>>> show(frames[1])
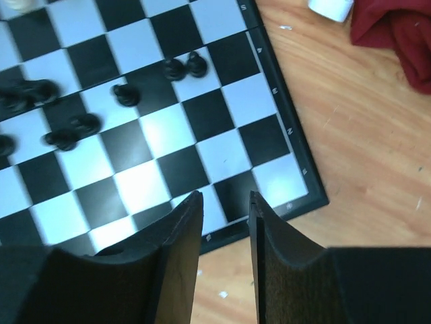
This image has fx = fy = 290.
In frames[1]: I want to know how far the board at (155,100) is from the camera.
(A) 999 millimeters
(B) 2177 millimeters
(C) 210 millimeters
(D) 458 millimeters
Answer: (C) 210 millimeters
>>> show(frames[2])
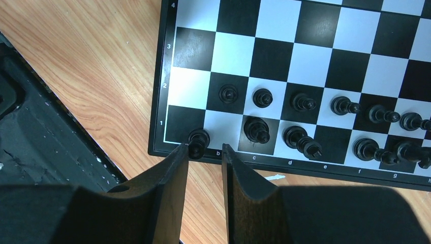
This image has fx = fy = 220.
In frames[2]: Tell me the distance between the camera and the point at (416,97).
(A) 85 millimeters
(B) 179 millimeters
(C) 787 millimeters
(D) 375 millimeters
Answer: (B) 179 millimeters
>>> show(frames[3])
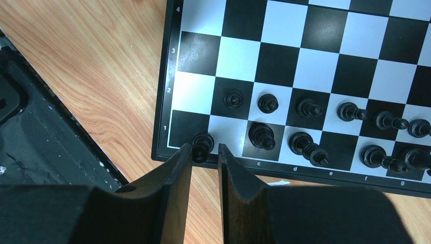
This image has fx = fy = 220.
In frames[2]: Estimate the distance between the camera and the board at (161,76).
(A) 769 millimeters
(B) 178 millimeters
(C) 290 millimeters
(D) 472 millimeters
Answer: (B) 178 millimeters
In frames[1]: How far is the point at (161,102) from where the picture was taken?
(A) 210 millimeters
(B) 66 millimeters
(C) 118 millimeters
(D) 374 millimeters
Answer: (A) 210 millimeters
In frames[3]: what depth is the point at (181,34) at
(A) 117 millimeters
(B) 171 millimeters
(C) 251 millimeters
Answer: (B) 171 millimeters
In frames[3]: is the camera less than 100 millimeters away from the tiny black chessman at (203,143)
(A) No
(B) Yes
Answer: (A) No
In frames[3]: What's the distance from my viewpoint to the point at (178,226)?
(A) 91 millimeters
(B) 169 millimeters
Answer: (A) 91 millimeters
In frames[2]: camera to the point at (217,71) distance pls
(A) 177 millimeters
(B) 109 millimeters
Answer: (A) 177 millimeters
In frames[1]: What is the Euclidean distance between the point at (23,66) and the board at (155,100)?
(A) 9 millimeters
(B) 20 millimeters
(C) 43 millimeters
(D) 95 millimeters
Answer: (D) 95 millimeters
